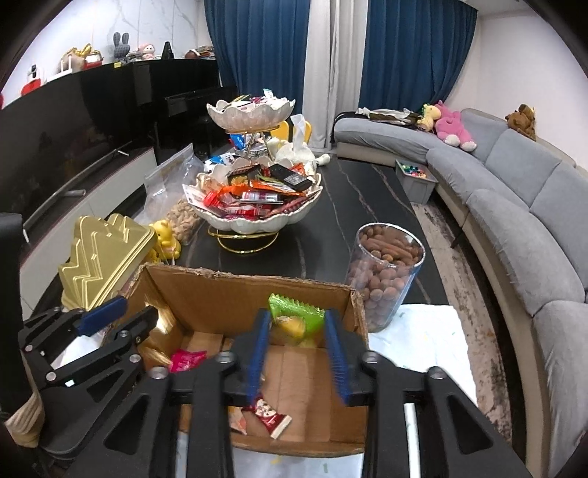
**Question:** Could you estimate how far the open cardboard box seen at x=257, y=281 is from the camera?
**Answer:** approx. 21.3 cm

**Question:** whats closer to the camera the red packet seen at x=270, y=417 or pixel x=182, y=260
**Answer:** the red packet seen at x=270, y=417

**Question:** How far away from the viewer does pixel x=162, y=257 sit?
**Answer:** approx. 37.3 cm

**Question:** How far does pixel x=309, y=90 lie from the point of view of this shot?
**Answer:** approx. 189.3 cm

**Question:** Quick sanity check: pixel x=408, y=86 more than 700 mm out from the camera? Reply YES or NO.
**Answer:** YES

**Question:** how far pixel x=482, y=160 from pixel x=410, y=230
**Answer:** approx. 169.2 cm

